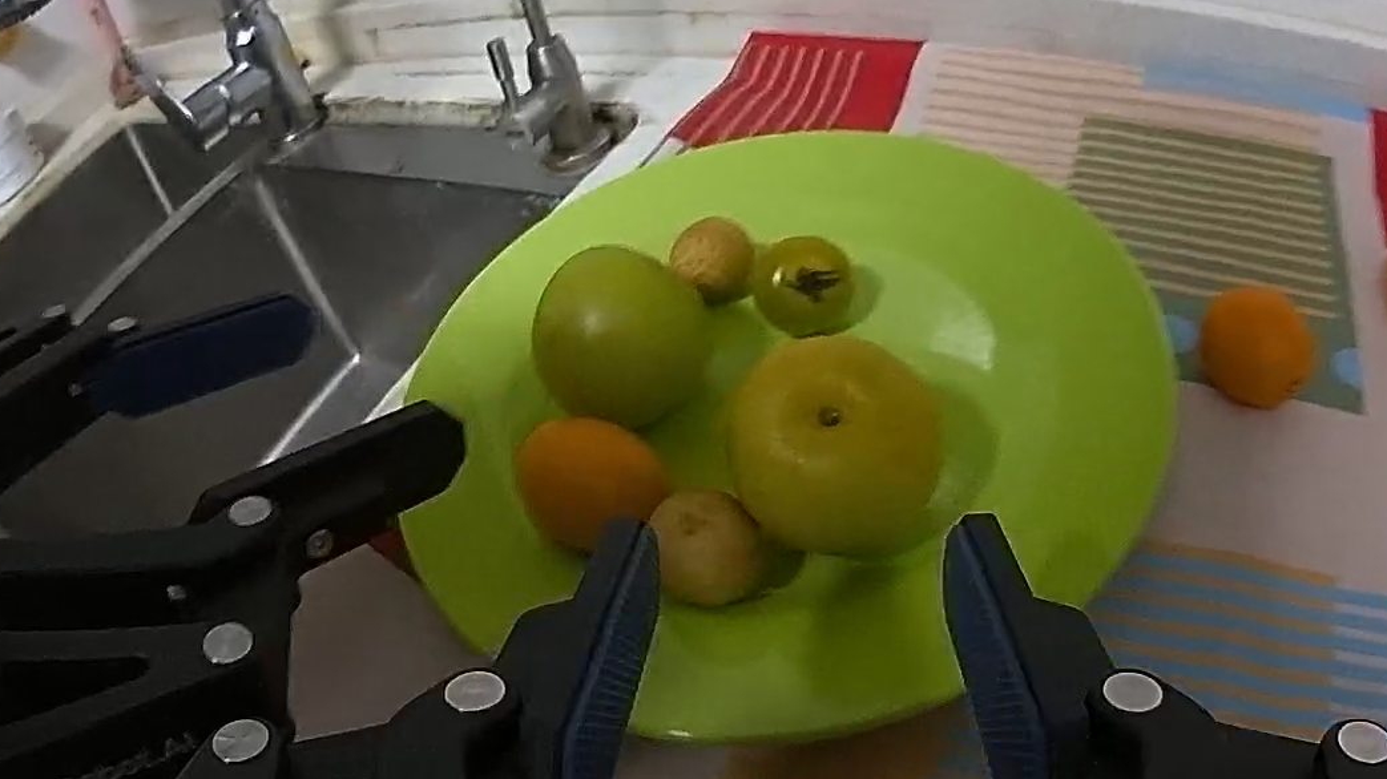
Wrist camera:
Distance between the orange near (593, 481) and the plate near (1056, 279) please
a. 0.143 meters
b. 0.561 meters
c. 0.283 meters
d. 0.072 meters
a
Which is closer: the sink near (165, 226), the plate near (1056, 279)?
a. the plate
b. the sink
a
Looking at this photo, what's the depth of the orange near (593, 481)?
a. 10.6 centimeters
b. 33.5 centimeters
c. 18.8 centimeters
c
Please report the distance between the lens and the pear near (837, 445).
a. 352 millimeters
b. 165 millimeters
b
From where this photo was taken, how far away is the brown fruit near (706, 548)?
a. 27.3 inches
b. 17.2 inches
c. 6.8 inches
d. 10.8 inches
c
